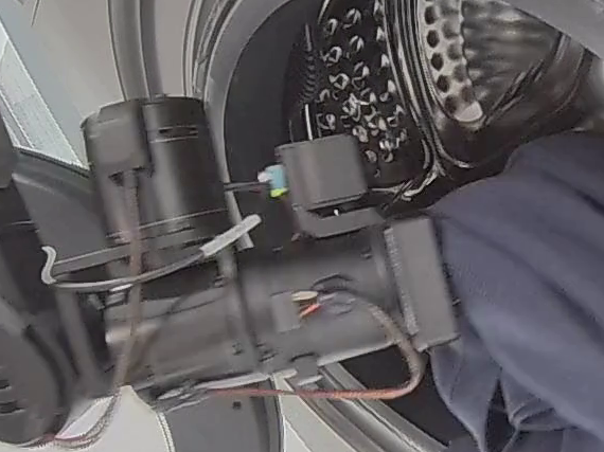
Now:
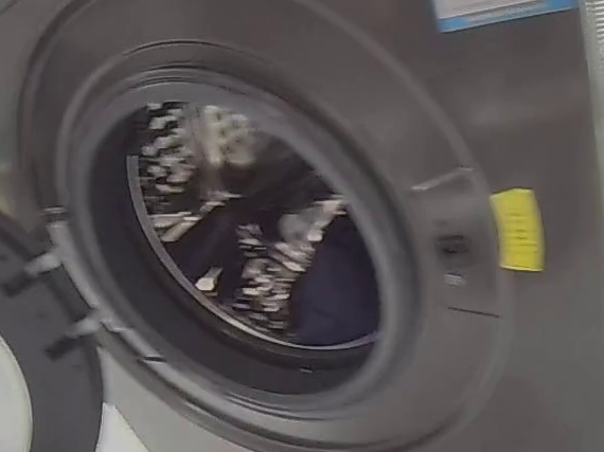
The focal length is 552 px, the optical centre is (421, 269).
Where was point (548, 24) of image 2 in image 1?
moved
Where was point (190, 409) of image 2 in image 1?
out of view
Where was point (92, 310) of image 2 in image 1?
hidden
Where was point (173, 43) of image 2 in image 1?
out of view
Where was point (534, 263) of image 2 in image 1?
out of view
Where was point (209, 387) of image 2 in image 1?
out of view
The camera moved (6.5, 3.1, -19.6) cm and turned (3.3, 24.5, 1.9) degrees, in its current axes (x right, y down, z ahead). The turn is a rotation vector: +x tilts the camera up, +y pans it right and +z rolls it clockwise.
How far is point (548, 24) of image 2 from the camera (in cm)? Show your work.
Match in image 1: it moved, so can't triangulate
Depth ≈ 25.4 cm
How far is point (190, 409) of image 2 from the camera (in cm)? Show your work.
Match in image 1: out of view, so can't triangulate
Depth ≈ 56.3 cm
